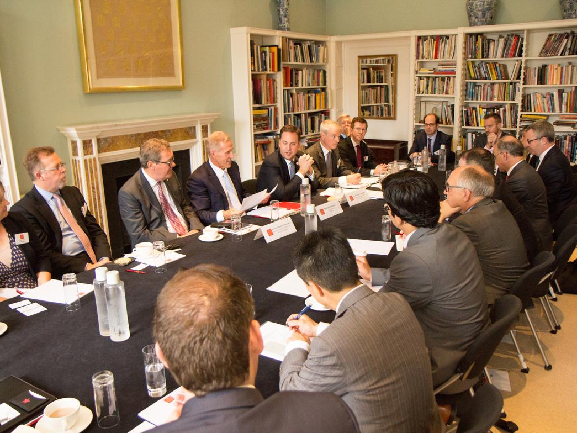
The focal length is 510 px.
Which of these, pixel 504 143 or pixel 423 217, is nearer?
pixel 423 217

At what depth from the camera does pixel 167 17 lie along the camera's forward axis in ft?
18.5

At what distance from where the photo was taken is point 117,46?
5.15 metres

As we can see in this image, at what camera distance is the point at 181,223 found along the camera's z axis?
4.01m

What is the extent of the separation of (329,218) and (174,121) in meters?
2.64

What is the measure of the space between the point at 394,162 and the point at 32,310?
4391 mm

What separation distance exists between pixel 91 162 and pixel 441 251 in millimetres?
3739

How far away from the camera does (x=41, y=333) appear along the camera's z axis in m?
2.07

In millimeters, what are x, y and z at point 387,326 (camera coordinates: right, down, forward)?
(299, 331, 1529)

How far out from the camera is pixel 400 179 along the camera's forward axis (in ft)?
7.92

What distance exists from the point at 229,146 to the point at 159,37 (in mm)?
2179

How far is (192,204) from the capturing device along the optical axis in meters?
4.22

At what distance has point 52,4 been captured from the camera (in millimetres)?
4525

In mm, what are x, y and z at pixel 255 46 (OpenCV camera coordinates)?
(-423, -2210, 6643)

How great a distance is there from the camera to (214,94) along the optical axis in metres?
6.44

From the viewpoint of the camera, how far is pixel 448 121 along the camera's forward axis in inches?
309

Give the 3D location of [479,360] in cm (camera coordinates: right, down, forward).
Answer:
(80, 60, 212)

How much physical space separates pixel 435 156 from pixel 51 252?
5385 millimetres

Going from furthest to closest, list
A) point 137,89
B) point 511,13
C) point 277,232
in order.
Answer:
point 511,13 → point 137,89 → point 277,232

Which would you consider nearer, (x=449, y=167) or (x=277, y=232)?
(x=277, y=232)

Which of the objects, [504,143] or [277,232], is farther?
[504,143]

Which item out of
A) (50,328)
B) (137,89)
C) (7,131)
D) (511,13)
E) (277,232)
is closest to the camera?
(50,328)

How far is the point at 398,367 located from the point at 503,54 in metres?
6.85
